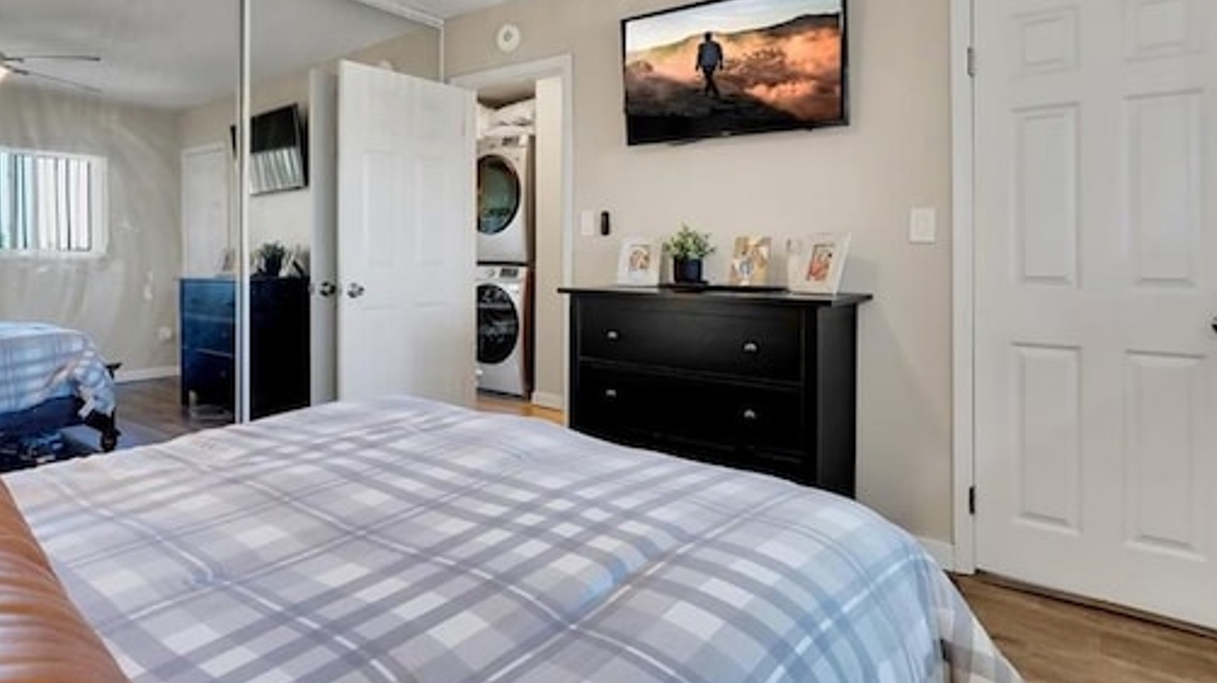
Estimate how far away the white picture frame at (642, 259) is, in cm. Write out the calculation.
Endpoints: (639, 238), (639, 286)
Physical span ≈ 21.7 cm
Span in the image = 286 − 238 = 48 px
Focal length ≈ 740 px
Distance = focal length × physical span / span in the image = 740 × 21.7 / 48 = 334.5 cm
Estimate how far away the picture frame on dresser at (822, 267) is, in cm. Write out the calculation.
Endpoints: (786, 263), (845, 263)
Physical span ≈ 22.3 cm
Span in the image = 845 − 786 = 59 px
Distance = focal length × physical span / span in the image = 740 × 22.3 / 59 = 279.7 cm
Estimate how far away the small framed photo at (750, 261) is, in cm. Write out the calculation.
Endpoints: (750, 236), (750, 286)
Physical span ≈ 20.4 cm
Span in the image = 286 − 236 = 50 px
Distance = focal length × physical span / span in the image = 740 × 20.4 / 50 = 301.9 cm
